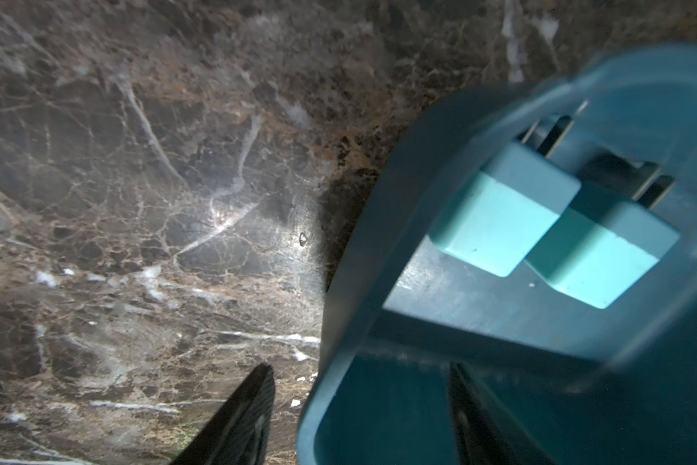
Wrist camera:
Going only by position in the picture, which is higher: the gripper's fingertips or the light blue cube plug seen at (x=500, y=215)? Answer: In the picture, the light blue cube plug seen at (x=500, y=215) appears higher than the gripper's fingertips.
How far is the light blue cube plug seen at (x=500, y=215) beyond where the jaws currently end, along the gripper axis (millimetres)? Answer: Something like 29 millimetres.
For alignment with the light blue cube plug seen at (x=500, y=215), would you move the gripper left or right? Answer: Confirmed: right.
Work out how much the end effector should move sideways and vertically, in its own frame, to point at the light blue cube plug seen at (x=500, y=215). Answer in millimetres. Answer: Move 52 millimetres right and 43 millimetres up.
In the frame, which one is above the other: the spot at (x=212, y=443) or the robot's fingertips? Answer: In the frame, the robot's fingertips are above the spot at (x=212, y=443).
